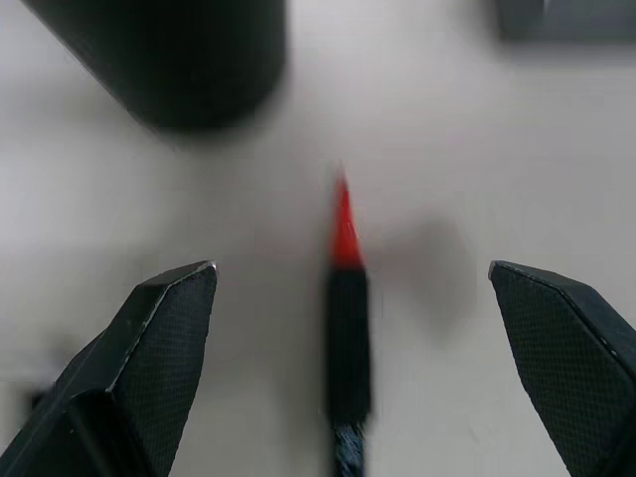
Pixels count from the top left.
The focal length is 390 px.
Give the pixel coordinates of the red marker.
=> x=345, y=299
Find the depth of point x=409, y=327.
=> 115 mm
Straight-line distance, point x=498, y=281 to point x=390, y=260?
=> 33 mm
